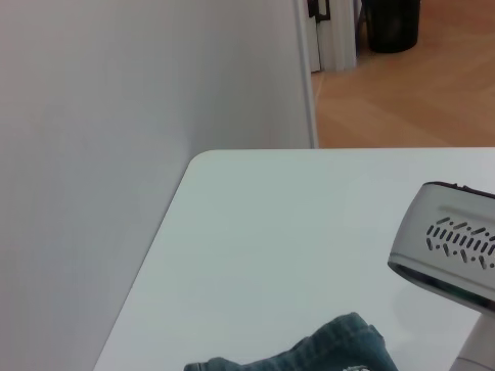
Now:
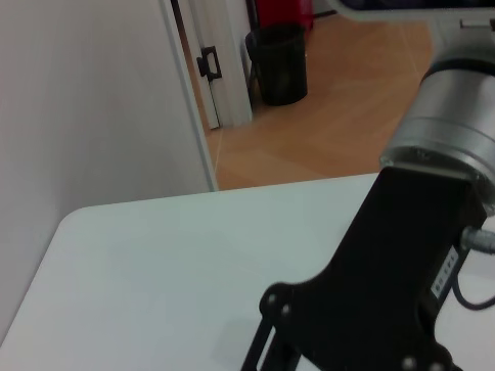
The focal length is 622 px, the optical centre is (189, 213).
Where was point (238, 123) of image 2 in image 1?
[341, 68]
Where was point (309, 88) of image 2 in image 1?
[419, 37]
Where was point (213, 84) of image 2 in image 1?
[320, 26]
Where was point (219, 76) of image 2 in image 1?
[328, 18]
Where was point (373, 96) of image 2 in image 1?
[487, 52]
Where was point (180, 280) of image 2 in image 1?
[298, 227]
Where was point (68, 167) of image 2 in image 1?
[198, 112]
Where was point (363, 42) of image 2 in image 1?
out of view
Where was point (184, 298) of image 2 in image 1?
[301, 244]
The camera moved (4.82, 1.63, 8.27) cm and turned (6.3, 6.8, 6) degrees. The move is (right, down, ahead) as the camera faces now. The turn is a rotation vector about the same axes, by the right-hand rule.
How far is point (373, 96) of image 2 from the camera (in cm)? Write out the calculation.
Same point in image 1: (487, 52)
Lens distortion: small
Corrected for the turn = (487, 52) rotated by (-6.3, -6.8, -6) degrees = (382, 105)
Parallax in x = 382 − 373 = 9 px, too small to triangulate
Depth by eye ≈ 211.6 cm
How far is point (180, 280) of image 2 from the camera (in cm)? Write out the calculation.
Same point in image 1: (298, 227)
Lens distortion: small
Corrected for the turn = (298, 227) rotated by (-6.3, -6.8, -6) degrees = (228, 288)
Parallax in x = 228 − 180 = 48 px
Pixels from centre = 228 − 189 = 39 px
Depth = (focal length × move right − pixels from centre × move ahead) / parallax = (622 × 4.82 − 39 × 8.27) / 48 = (2998.04 − 322.53) / 48 = 2675.51 / 48 = 55.7 cm
